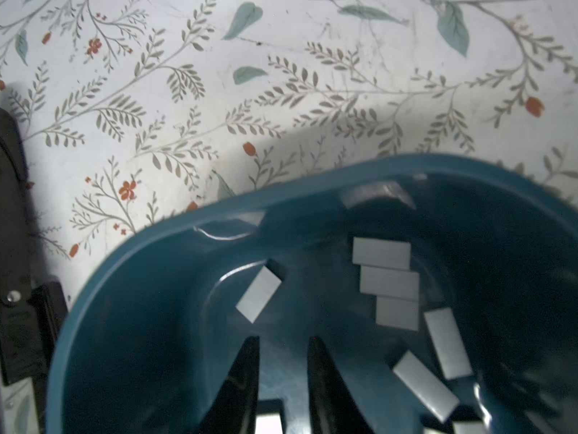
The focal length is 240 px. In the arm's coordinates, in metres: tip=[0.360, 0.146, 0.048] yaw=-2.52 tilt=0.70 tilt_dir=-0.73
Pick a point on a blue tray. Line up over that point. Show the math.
Blue tray: at (137, 271)
Where the gripper would land: (292, 329)
Gap right in the picture ≈ -0.050 m
Gap up in the picture ≈ 0.028 m
Picture right, in the arm's axes = (cos(yaw), sin(yaw)) = (cos(-2.52), sin(-2.52)) = (-0.813, -0.582)
Picture up, in the arm's axes = (-sin(yaw), cos(yaw)) = (0.582, -0.813)
Move = gap right × picture right + gap up × picture up = -0.050 × (-0.813, -0.582) + 0.028 × (0.582, -0.813) = (0.057, 0.006) m
Target = tip + move = (0.360, 0.146) + (0.057, 0.006) = (0.417, 0.152) m
Distance to move = √(0.057² + 0.006²) = 0.057 m
Lined up already (within 0.02 m)? 0.057 ≥ 0.02, so no
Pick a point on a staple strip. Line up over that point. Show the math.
Staple strip: at (258, 295)
Where the gripper would land: (292, 329)
Gap right in the picture ≈ -0.017 m
Gap up in the picture ≈ 0.016 m
Picture right, in the arm's axes = (cos(yaw), sin(yaw)) = (cos(-2.52), sin(-2.52)) = (-0.813, -0.582)
Picture up, in the arm's axes = (-sin(yaw), cos(yaw)) = (0.582, -0.813)
Move = gap right × picture right + gap up × picture up = -0.017 × (-0.813, -0.582) + 0.016 × (0.582, -0.813) = (0.023, -0.003) m
Target = tip + move = (0.360, 0.146) + (0.023, -0.003) = (0.383, 0.143) m
Distance to move = √(0.023² + (-0.003)²) = 0.023 m
Lined up already (within 0.02 m)? 0.023 ≥ 0.02, so no
